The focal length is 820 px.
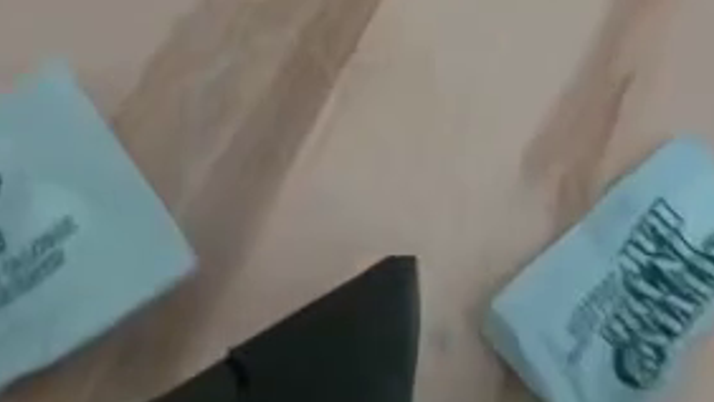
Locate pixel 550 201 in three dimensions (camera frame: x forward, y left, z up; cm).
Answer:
(13.6, -3.3, 0.0)

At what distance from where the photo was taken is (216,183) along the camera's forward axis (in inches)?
4.80

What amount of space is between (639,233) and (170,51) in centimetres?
8.1

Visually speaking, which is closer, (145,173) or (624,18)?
(145,173)

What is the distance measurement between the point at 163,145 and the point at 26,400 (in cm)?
3.6

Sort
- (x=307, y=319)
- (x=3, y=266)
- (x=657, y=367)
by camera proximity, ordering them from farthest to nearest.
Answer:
(x=657, y=367)
(x=3, y=266)
(x=307, y=319)

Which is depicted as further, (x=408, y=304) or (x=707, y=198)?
(x=707, y=198)

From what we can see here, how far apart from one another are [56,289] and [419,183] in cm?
5.2

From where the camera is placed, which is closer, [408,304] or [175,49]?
[408,304]

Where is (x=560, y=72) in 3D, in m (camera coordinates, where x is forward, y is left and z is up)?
(0.141, -0.036, 0.023)

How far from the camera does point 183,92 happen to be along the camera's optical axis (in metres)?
0.123

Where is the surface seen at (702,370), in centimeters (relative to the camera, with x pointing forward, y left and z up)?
(13.8, -6.1, -3.0)

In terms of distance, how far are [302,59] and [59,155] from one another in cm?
3.6

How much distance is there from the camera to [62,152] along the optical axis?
11.6 centimetres

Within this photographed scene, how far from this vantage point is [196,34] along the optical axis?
0.410 ft

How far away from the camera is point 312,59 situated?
0.424 ft

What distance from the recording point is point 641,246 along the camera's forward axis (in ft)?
0.451

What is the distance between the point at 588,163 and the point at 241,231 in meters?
0.060

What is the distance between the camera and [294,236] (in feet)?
0.405

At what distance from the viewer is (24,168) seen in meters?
0.115

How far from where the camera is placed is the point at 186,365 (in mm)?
116

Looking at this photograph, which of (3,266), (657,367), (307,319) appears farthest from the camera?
(657,367)

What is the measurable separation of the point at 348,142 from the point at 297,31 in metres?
0.019
